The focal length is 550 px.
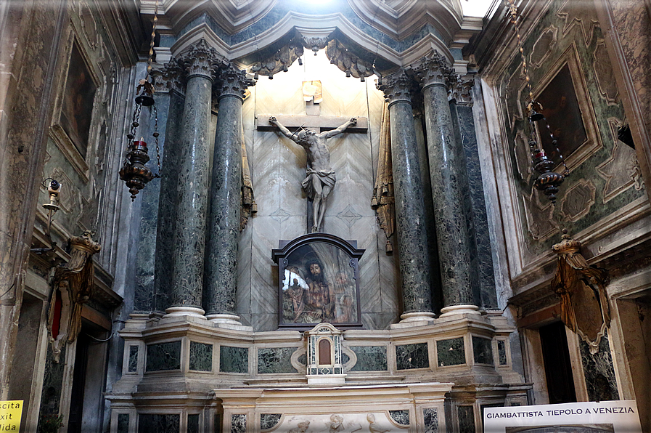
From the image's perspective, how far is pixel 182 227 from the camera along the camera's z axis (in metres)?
7.88

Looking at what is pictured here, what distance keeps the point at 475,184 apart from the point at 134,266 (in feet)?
17.9

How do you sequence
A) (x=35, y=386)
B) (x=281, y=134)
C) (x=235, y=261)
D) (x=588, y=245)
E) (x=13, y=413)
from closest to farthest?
(x=13, y=413), (x=35, y=386), (x=588, y=245), (x=235, y=261), (x=281, y=134)

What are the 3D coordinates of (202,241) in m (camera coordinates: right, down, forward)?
(-1.77, 0.36, 7.94)

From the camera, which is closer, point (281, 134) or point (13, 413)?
point (13, 413)

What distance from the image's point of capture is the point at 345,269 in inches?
335

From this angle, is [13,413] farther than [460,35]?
No

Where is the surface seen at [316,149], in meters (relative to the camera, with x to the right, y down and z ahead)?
(-0.15, -1.15, 9.46)

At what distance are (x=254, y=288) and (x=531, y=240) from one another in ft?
14.4

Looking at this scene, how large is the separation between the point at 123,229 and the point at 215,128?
228cm

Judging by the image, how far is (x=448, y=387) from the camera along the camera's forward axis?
6.20 m

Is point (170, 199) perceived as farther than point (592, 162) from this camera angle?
Yes

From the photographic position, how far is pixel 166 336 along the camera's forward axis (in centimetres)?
718

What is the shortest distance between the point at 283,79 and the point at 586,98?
5.56 m

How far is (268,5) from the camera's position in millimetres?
9125

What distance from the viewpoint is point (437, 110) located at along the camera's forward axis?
8.90 metres

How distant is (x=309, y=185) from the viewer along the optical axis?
31.0 ft

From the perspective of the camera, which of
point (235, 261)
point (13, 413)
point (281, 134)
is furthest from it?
point (281, 134)

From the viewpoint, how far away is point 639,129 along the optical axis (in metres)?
4.83

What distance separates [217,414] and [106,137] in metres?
4.39

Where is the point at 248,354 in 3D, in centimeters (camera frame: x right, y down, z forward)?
(-107, 193, 768)

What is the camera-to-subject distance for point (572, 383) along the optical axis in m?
7.34

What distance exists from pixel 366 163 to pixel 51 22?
239 inches
